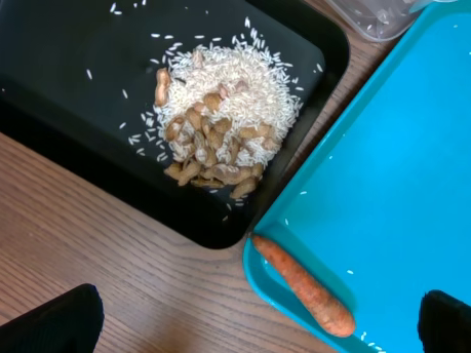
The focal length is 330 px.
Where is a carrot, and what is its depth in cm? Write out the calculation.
Location: (332, 316)
Endpoints: (252, 236), (350, 333)
Span in pixels = √((350 − 252)² + (333 − 236)²) = 138 px
Actual span ≈ 12.0 cm
Depth = focal length × actual span ÷ span in pixels = 330 × 12.0 ÷ 138 = 28.7 cm
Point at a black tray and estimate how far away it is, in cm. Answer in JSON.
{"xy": [56, 37], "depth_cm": 26.3}
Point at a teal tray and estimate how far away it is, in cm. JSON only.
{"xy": [432, 200], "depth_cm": 28.3}
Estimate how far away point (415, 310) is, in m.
0.305
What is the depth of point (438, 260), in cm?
29.4
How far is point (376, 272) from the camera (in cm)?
29.8
